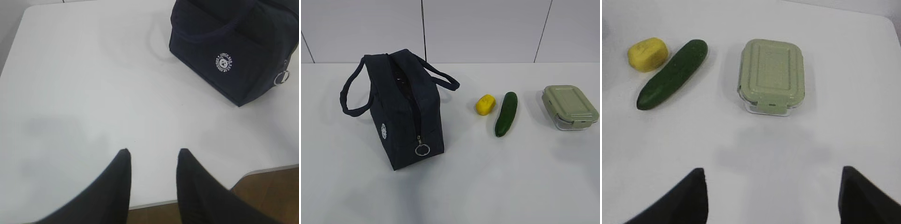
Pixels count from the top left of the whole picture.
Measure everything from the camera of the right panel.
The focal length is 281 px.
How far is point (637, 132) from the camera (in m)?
0.432
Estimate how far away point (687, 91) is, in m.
0.483
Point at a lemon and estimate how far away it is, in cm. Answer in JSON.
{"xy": [648, 54], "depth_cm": 47.2}
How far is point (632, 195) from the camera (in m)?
0.385
